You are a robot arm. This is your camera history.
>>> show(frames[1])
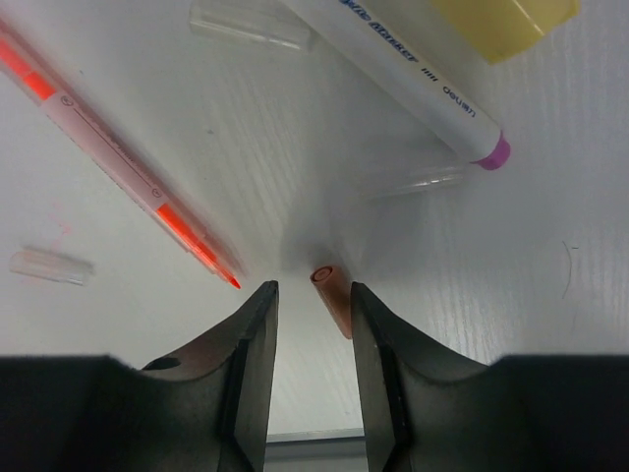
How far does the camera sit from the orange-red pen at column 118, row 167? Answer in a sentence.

It's 0.137m away.

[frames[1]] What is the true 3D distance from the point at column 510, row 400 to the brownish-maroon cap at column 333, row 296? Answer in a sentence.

I get 0.122m.

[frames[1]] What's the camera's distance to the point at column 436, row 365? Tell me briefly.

Around 0.071m.

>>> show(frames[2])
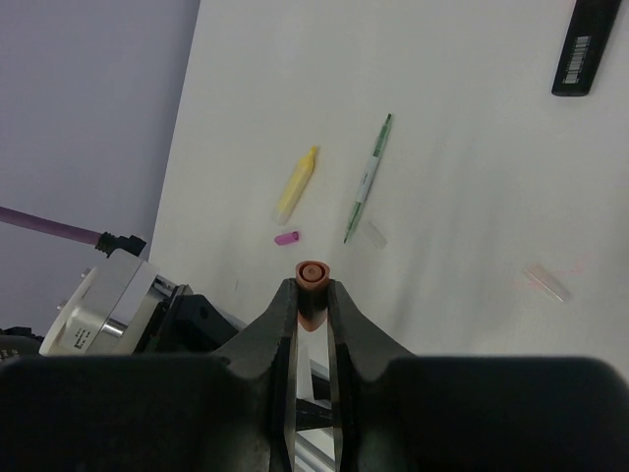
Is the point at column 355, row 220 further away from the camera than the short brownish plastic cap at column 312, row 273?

Yes.

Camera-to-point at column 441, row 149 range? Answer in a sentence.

It's roughly 0.346m from the lens.

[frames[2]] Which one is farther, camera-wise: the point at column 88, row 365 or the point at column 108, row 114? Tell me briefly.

The point at column 108, row 114.

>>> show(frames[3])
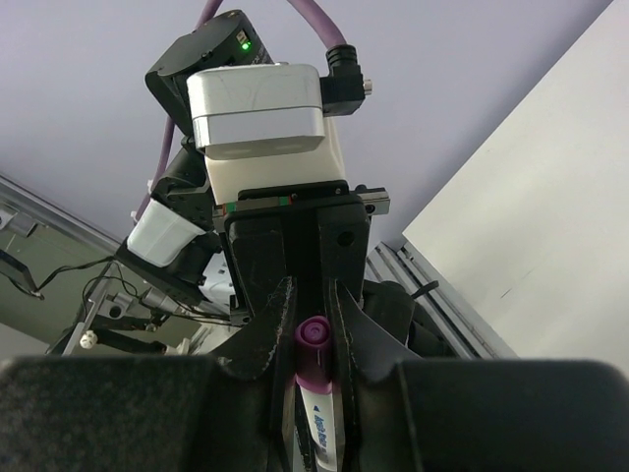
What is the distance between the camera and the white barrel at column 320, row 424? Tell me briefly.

Close to 0.148m.

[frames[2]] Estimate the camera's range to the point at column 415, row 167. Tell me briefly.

Somewhere near 0.362m.

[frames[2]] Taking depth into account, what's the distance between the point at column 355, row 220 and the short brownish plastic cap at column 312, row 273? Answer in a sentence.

That's roughly 0.269m.

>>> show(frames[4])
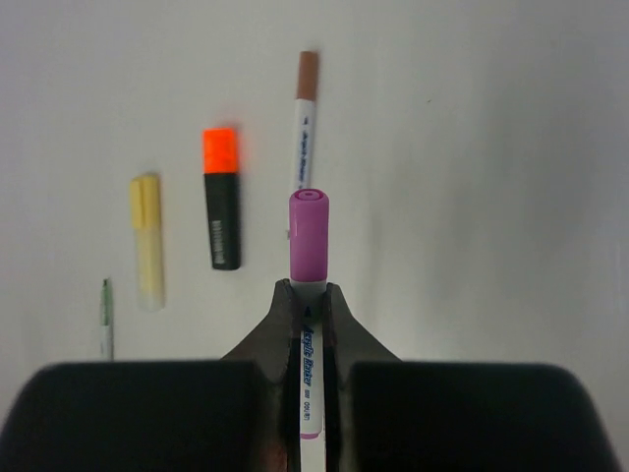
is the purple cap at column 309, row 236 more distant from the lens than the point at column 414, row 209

No.

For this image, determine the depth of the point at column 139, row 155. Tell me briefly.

Maybe 0.333m.

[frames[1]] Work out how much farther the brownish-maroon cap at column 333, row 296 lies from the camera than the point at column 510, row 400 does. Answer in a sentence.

Depth difference is 0.122m.

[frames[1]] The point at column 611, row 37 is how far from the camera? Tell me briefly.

About 0.103m.

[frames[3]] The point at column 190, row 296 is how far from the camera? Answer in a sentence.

It's 0.484m away.

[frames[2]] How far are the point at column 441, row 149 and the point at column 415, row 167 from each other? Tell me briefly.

approx 0.028m

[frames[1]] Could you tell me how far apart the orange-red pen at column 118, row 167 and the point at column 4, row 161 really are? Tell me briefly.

Estimated: 0.051m.

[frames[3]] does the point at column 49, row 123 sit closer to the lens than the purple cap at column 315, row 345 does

No.

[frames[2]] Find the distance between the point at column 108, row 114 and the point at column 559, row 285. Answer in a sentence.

I get 0.702m.

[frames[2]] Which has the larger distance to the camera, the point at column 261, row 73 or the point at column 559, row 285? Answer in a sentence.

The farther one is the point at column 261, row 73.

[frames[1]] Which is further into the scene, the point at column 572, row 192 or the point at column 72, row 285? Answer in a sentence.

The point at column 72, row 285 is further away.

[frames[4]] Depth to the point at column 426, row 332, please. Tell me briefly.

Roughly 0.234m from the viewpoint.

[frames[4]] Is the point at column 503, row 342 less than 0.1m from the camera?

No.

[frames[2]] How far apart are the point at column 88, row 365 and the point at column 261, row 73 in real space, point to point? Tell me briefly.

0.565m or so.

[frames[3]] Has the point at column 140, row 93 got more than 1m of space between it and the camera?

No.

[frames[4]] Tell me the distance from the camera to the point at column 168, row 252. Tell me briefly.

About 0.328m from the camera.

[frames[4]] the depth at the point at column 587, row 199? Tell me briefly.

About 0.190m from the camera.

